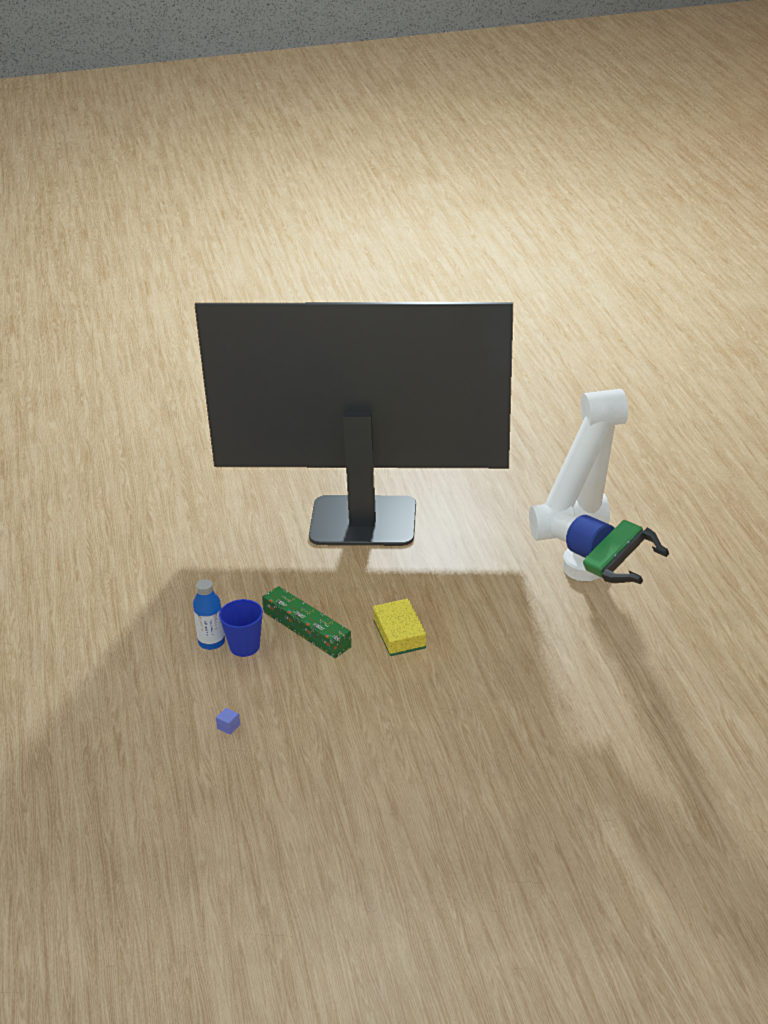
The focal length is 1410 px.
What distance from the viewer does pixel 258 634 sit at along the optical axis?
8.617ft

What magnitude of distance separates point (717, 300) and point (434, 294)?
751mm

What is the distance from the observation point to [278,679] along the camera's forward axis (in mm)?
2590

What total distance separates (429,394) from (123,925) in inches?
46.22

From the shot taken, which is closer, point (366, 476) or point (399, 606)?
point (399, 606)

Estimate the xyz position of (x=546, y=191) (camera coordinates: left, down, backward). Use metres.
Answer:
(-0.500, -0.987, -4.340)

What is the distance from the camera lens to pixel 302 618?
2664 millimetres

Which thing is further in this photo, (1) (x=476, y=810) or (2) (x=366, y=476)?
(2) (x=366, y=476)

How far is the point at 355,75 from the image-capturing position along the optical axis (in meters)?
5.252

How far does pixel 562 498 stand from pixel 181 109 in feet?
9.967

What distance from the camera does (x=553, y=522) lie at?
2.525 meters

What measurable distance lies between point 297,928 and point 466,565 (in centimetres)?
93.0

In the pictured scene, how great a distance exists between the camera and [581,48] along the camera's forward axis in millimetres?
5426

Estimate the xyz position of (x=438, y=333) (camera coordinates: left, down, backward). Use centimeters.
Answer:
(-10.4, -34.2, -270.0)

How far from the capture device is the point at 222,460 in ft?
9.517

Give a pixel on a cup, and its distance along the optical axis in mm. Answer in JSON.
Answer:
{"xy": [242, 626], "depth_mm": 2586}

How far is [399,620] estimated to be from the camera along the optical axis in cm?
265.6

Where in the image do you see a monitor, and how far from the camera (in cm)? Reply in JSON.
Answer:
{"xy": [358, 397], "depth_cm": 279.4}

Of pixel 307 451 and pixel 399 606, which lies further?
pixel 307 451
